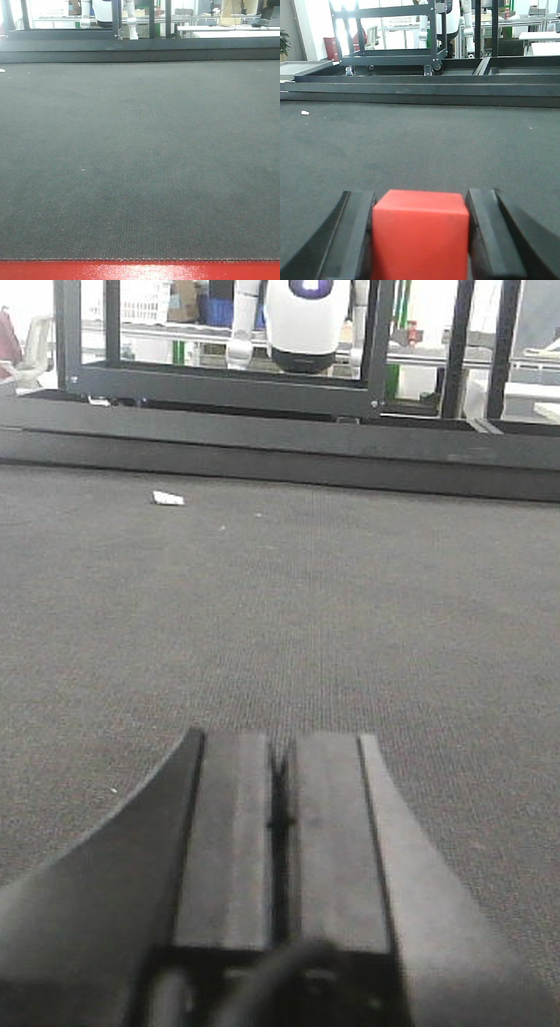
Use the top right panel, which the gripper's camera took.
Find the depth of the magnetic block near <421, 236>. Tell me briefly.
Estimated at 9.6 cm.
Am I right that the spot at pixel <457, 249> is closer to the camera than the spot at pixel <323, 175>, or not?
yes
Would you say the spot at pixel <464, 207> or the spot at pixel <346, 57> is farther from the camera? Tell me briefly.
the spot at pixel <346, 57>
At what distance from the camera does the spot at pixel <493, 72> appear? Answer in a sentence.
Its depth is about 180.2 cm.
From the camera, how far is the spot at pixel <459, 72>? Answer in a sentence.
The camera is 184.6 cm from the spot at pixel <459, 72>.
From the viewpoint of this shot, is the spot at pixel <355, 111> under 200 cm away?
yes
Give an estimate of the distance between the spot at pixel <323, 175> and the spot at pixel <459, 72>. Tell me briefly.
135.8 cm or so.
